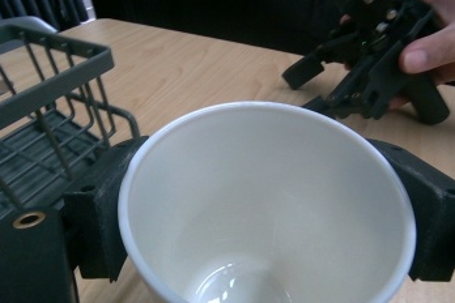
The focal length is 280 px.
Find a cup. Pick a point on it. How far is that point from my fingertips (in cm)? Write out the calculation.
Where the fingertips would meet: at (251, 165), depth ≈ 11.4 cm
Cup: at (264, 179), depth ≈ 11.6 cm
Ahead = object depth − fingertip depth = 11.6 − 11.4 = 0.2 cm
Right of the fingertips ≈ 0.6 cm
Down from the fingertips ≈ 0.6 cm
Total distance = √(ahead² + right² + down²) = √(0.2² + 0.6² + 0.6²) = 0.9 cm
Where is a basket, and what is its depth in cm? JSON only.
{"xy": [22, 107], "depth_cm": 11.6}
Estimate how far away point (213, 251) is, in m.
0.132
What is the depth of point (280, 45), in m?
1.168
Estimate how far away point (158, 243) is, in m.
0.091
